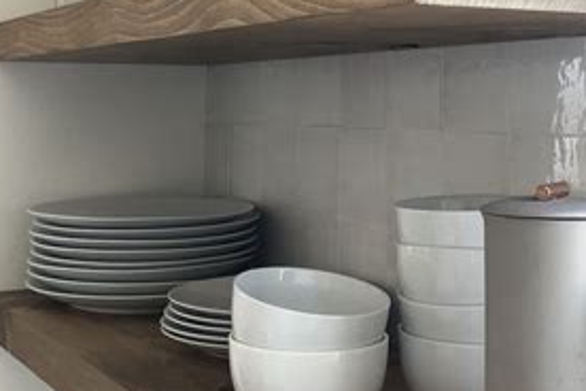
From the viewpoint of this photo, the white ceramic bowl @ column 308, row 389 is 138 centimeters away.
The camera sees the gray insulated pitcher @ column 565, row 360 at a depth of 119 centimeters.
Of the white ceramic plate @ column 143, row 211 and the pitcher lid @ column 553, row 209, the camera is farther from the white ceramic plate.
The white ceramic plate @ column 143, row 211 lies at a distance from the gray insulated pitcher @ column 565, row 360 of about 97 centimeters.
